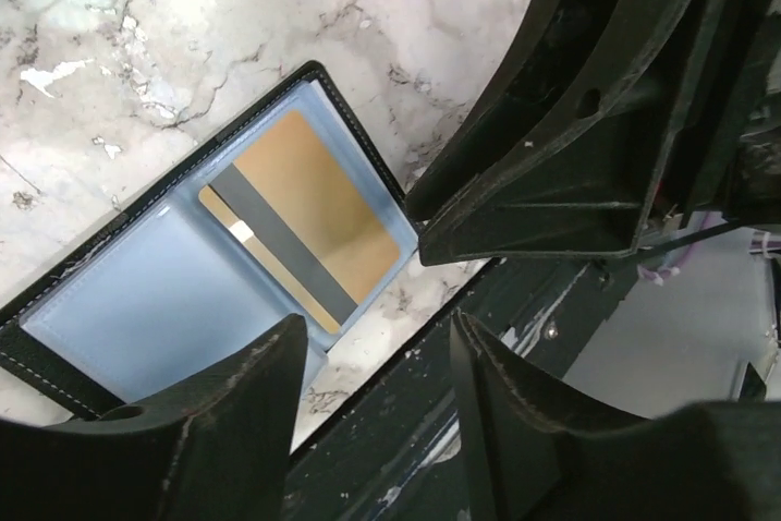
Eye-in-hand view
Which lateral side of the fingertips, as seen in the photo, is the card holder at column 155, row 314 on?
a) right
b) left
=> b)
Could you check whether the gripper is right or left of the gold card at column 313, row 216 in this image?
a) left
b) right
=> b)
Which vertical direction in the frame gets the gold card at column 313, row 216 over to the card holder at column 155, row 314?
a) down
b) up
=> a)
